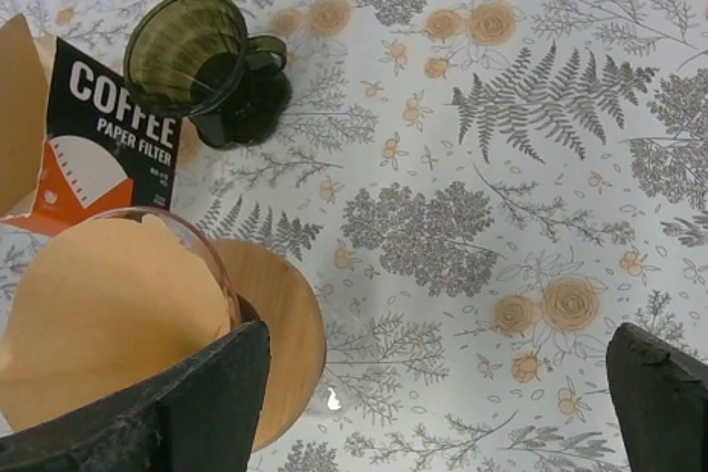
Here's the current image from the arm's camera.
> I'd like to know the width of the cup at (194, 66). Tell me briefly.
The cup at (194, 66): about 88 mm.
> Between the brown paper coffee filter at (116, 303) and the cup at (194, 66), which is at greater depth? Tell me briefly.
The cup is farther.
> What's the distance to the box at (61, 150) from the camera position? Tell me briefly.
The box at (61, 150) sits about 416 mm away.
